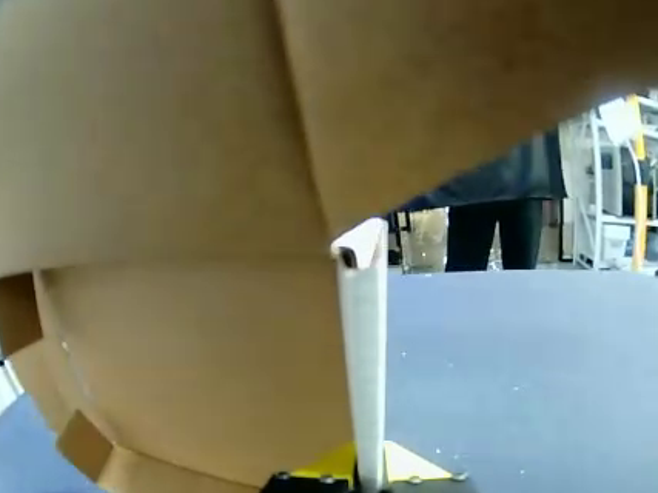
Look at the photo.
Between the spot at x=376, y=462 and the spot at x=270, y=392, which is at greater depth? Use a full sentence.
Of the spot at x=376, y=462 and the spot at x=270, y=392, the more remote from the camera is the spot at x=270, y=392.
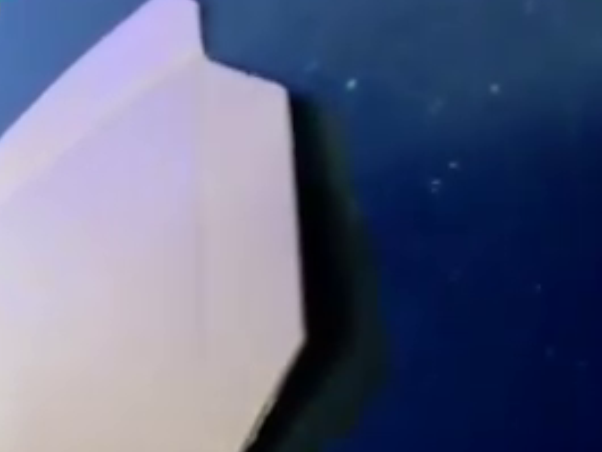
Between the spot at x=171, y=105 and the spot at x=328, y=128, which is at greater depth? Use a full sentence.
Of the spot at x=171, y=105 and the spot at x=328, y=128, the more remote from the camera is the spot at x=171, y=105.
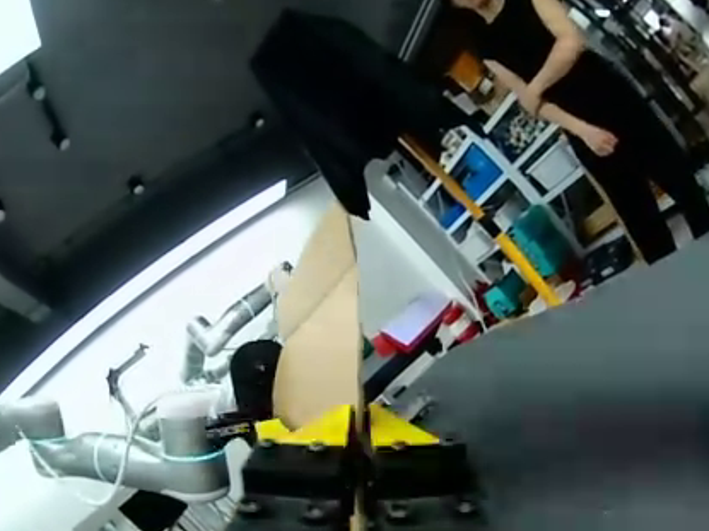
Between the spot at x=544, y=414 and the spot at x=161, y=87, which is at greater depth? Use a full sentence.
Of the spot at x=544, y=414 and the spot at x=161, y=87, the more remote from the camera is the spot at x=161, y=87.
